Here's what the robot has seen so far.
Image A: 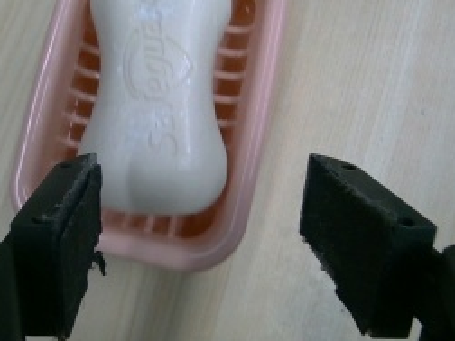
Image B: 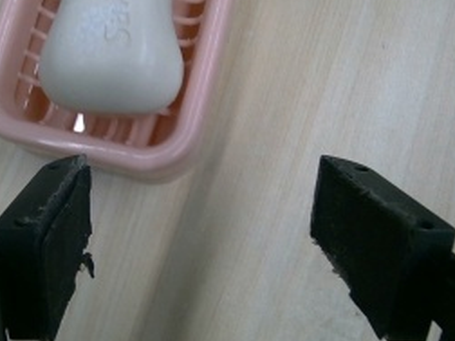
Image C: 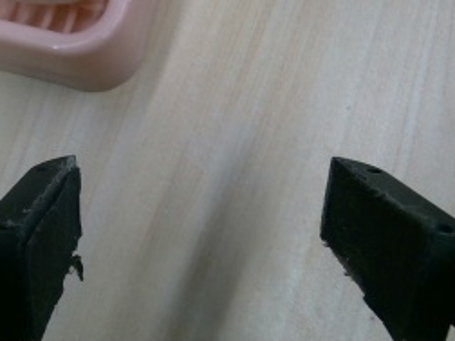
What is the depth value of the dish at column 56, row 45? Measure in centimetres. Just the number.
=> 11.8
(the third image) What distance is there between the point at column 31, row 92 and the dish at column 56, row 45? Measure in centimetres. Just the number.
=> 3.9
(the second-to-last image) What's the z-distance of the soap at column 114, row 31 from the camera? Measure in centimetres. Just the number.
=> 12.1
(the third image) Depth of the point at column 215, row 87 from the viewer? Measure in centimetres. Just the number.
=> 15.5
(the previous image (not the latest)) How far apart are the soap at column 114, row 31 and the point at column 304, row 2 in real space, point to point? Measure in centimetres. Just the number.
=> 9.7
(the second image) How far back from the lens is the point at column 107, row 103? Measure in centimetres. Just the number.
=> 12.7
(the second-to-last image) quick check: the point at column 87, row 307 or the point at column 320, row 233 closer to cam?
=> point at column 320, row 233
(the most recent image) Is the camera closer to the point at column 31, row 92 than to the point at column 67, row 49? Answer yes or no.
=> No
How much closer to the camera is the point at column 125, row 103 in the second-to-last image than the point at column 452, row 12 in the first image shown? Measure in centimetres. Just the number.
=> 5.7
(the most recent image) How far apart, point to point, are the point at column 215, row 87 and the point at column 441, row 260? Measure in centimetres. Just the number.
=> 10.3
